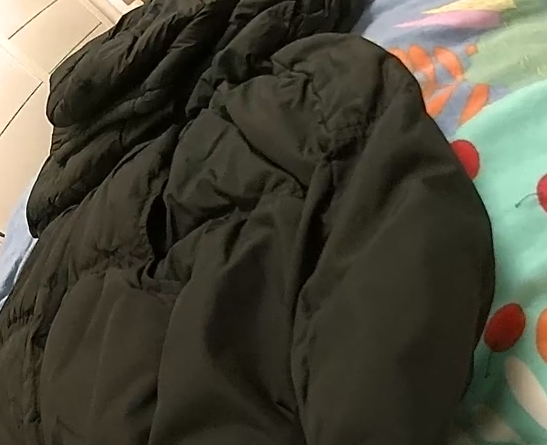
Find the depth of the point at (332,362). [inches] From the viewpoint of this photo, the point at (332,362) is 3.9in away.
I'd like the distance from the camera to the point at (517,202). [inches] Measured from the camera, the point at (517,202) is 5.5in away.
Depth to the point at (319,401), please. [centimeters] The point at (319,401) is at a depth of 9.3cm.
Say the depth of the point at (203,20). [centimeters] The distance from the camera to the point at (203,20) is 29.5cm.
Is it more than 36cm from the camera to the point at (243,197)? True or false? false
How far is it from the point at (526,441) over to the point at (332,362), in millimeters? As the crow flies, the point at (526,441) to the point at (332,362) is 77mm.
